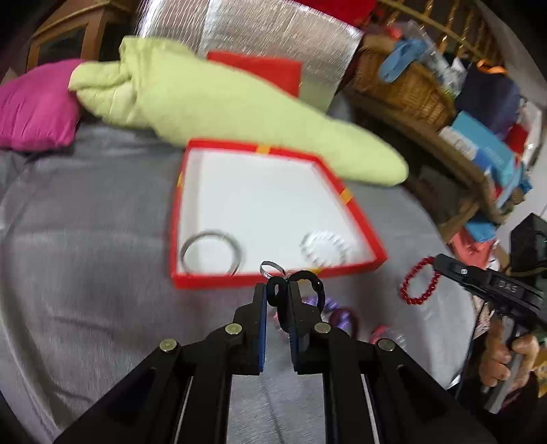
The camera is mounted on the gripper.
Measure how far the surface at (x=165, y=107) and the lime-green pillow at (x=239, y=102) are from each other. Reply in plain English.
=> I'd say 13.1 centimeters.
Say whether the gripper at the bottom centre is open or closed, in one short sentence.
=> The gripper is nearly closed, with a dark looped item at its tips.
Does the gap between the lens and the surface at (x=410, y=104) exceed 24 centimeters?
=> Yes
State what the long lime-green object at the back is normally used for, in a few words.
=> resting the head on
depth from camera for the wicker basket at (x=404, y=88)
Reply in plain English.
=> Estimated at 50.8 centimeters.
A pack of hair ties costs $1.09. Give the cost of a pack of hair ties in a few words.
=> $1.09
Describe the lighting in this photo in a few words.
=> bright, fairly even light
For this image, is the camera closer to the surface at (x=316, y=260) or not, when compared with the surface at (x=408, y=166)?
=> Yes
